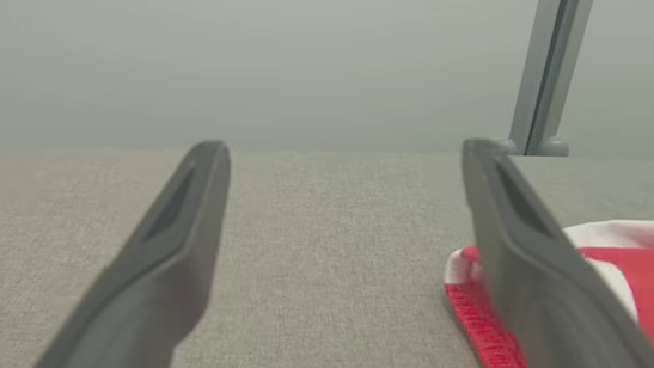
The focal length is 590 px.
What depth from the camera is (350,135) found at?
30.05 inches

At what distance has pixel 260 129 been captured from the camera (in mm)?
746

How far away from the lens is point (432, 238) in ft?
1.168

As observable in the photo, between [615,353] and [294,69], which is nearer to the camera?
[615,353]

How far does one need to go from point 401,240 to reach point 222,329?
0.118 meters

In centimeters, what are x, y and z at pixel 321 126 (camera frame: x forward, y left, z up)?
(75.2, 0.8, 7.5)

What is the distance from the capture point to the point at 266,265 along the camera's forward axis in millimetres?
327

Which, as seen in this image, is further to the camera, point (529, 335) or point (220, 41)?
point (220, 41)

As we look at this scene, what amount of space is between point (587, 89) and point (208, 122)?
19.63 inches

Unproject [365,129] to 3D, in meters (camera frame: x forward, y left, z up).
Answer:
(0.760, -0.049, 0.071)

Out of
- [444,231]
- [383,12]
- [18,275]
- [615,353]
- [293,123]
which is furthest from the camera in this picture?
[293,123]

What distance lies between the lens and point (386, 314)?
0.299 meters

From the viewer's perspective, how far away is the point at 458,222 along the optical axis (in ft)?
1.234

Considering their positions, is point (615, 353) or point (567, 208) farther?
point (567, 208)

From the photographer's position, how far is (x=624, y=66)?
74.9 centimetres

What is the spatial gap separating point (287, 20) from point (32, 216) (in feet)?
1.302

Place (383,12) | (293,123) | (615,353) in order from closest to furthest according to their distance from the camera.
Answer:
(615,353) → (383,12) → (293,123)

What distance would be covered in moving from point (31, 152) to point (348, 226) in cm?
25.8

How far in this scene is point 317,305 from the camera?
30.3cm

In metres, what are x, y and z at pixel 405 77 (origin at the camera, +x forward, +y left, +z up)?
(0.727, -0.099, 0.135)

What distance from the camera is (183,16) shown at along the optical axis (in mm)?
663

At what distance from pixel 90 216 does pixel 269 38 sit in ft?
1.243

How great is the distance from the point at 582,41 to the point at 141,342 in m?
0.772
